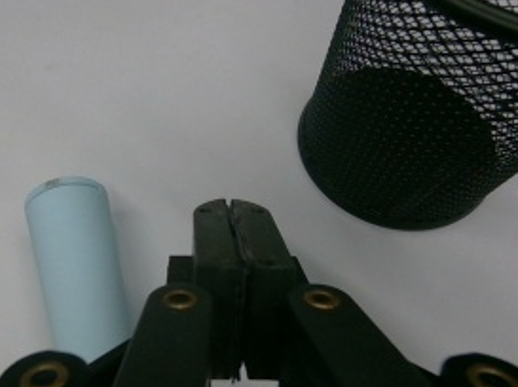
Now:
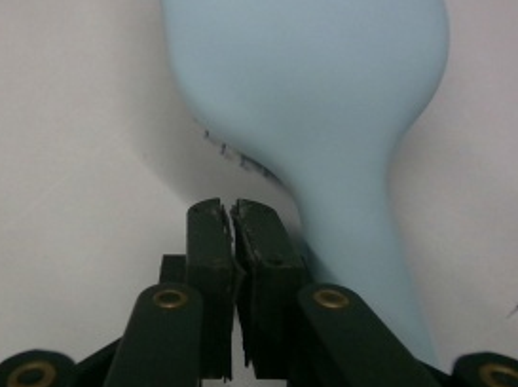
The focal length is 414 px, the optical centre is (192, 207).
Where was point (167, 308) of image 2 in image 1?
on the gripper
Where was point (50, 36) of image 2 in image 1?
out of view
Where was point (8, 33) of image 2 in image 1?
out of view
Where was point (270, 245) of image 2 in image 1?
on the gripper
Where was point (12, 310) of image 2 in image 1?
out of view
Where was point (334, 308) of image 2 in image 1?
on the gripper
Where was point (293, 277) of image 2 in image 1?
on the gripper
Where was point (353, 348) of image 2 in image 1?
on the gripper
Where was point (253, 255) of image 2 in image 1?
on the gripper
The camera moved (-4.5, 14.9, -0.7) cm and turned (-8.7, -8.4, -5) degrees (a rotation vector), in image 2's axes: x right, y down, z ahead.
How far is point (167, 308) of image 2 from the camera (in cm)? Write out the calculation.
In image 1: it moves with the camera, so can't triangulate
Depth by eye ≈ 6.4 cm
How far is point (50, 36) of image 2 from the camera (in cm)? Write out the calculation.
In image 1: out of view, so can't triangulate
Depth by eye ≈ 15.8 cm
